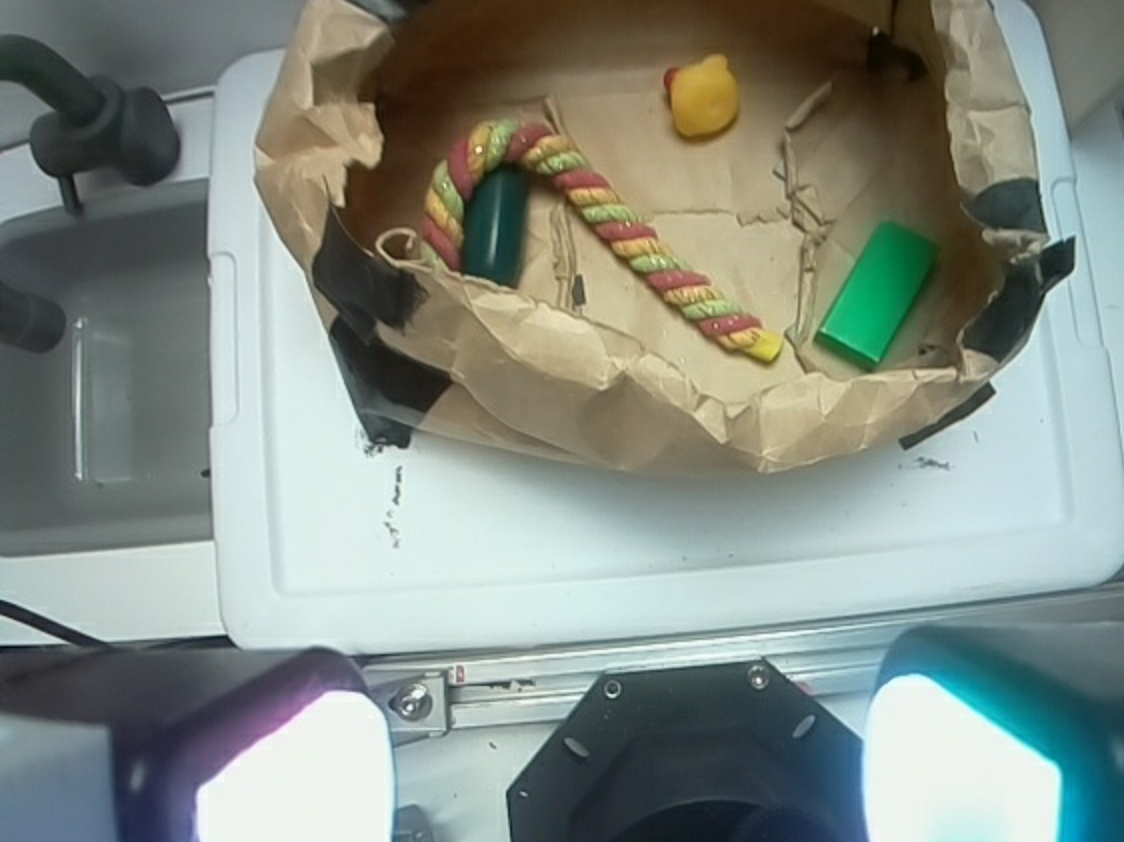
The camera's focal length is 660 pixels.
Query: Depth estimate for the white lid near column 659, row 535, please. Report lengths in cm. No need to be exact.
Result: I'd estimate 29 centimetres.
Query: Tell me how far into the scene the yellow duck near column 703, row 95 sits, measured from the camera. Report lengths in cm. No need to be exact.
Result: Around 28 centimetres.
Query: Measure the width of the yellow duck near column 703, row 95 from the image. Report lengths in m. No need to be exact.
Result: It's about 0.03 metres across.
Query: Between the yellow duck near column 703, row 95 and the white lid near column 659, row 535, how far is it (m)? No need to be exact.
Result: That's roughly 0.19 metres.
